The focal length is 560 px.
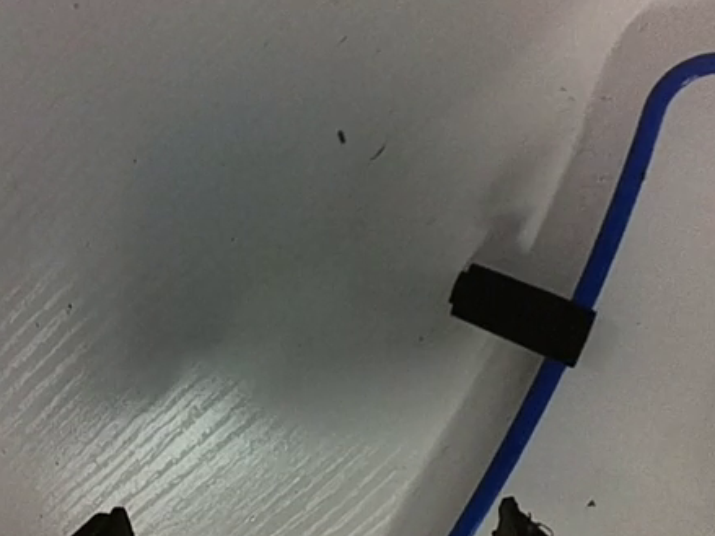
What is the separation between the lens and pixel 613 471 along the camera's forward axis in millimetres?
162

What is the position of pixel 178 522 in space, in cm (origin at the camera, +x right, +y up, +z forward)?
(-5.0, -7.3, 14.1)

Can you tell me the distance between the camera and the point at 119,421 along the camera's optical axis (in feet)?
0.434

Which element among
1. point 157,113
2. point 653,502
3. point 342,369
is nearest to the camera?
point 157,113

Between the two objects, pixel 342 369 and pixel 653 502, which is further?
pixel 653 502

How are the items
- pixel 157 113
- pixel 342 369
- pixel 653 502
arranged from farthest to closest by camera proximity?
pixel 653 502 → pixel 342 369 → pixel 157 113

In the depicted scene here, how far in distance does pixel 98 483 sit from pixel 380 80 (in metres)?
0.131

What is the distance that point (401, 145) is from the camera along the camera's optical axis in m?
0.135

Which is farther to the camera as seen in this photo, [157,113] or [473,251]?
[473,251]

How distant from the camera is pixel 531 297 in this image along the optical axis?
135 millimetres

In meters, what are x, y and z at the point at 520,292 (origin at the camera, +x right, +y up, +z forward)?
(0.041, -0.006, 0.136)

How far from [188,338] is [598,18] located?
0.144m

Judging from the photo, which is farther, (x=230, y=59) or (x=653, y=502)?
(x=653, y=502)

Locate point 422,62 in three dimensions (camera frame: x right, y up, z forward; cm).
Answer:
(1.7, 5.1, 13.2)

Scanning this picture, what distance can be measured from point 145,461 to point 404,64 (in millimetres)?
124

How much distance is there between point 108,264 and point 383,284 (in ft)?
0.225

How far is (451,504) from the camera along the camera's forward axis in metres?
0.159

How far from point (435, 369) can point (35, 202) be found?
112 mm

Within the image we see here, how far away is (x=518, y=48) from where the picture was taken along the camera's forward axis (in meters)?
0.137

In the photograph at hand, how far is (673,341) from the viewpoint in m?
0.160

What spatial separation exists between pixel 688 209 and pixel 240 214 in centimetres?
13.5

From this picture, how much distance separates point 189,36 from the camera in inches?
4.70

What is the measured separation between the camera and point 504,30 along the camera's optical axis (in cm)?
13.5
